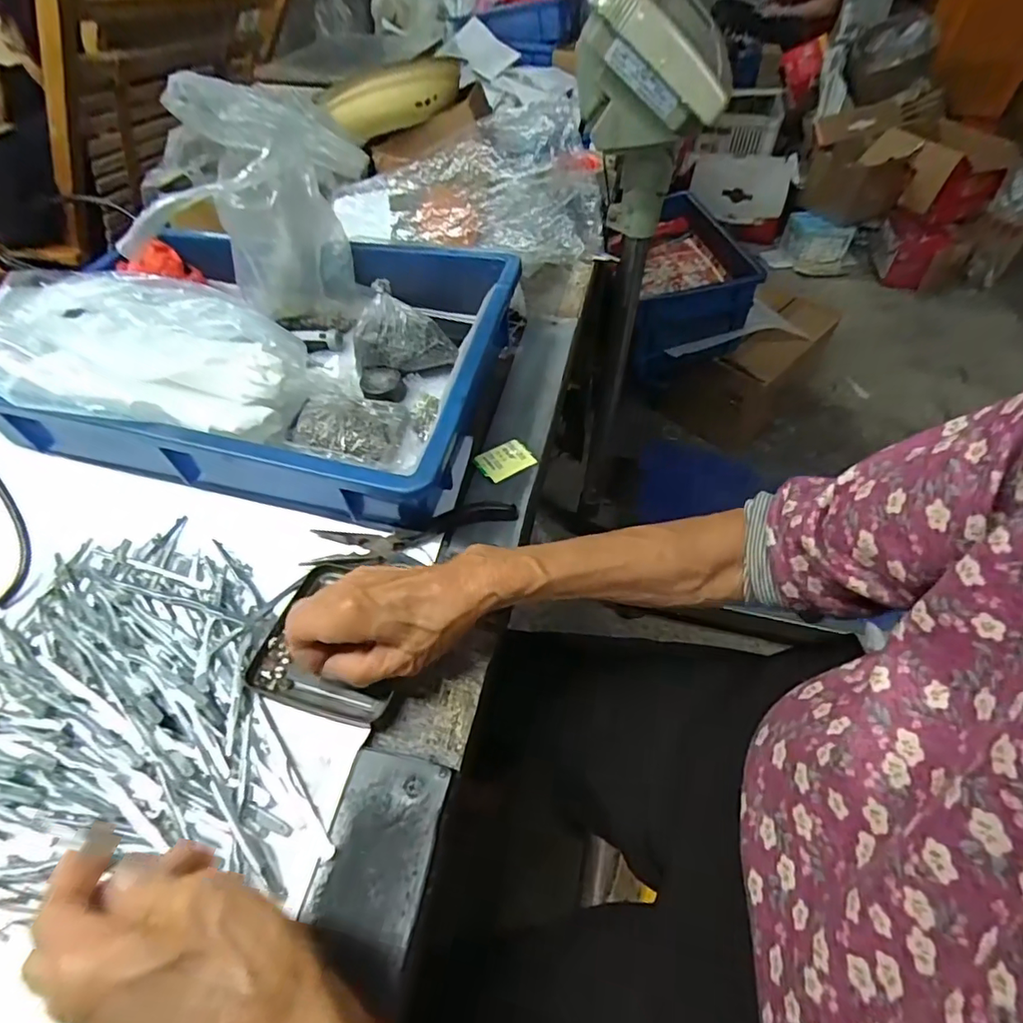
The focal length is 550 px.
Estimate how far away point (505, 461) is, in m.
0.462
